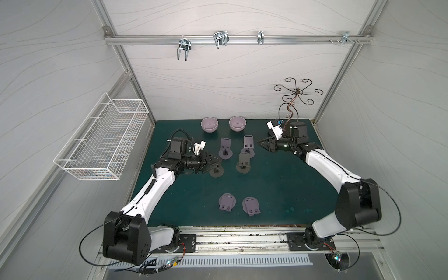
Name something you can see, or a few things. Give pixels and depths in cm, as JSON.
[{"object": "horizontal aluminium rail", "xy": [107, 38], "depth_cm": 77.9}, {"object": "white wire basket", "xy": [103, 147], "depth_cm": 69.7}, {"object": "aluminium base rail", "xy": [212, 241], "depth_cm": 76.4}]
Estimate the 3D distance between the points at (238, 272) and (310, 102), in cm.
83.8
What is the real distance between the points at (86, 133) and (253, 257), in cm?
83.1
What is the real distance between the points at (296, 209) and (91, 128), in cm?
97.3
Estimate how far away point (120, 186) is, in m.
0.89
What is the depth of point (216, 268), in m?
0.70
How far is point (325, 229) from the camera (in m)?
0.60
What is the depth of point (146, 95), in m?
1.09
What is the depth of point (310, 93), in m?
0.94
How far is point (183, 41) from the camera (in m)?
0.79
